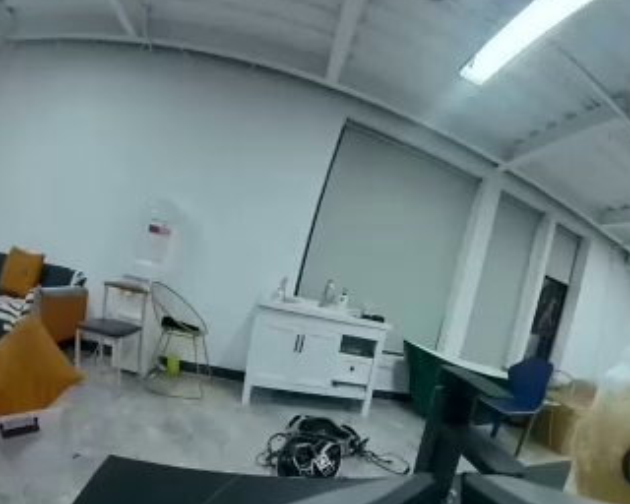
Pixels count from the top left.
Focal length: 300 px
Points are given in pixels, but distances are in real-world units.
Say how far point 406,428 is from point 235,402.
around 4.5 feet

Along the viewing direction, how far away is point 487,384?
around 0.8 feet

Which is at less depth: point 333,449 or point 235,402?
point 333,449

